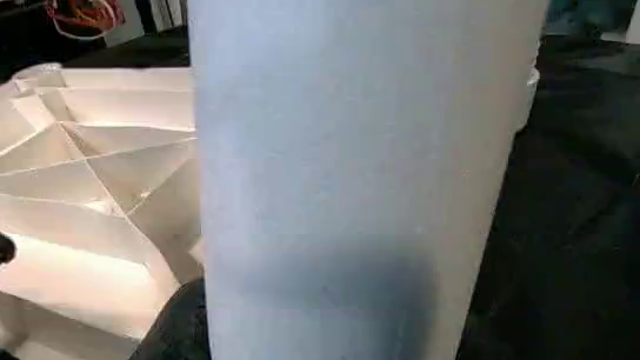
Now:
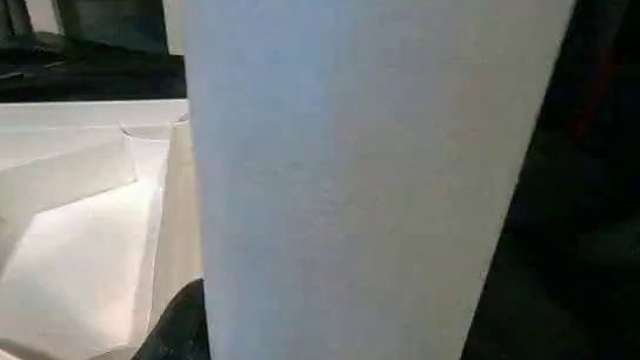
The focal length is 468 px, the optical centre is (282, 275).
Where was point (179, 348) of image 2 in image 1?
on the gripper
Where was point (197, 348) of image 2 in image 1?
on the gripper
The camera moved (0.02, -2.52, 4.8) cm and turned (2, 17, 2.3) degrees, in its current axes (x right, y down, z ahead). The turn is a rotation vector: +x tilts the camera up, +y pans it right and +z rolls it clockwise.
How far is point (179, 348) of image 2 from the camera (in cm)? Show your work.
Same point in image 1: it moves with the camera, so can't triangulate
Depth ≈ 7.2 cm
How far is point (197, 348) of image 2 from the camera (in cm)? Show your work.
Same point in image 1: it moves with the camera, so can't triangulate
Depth ≈ 7.3 cm
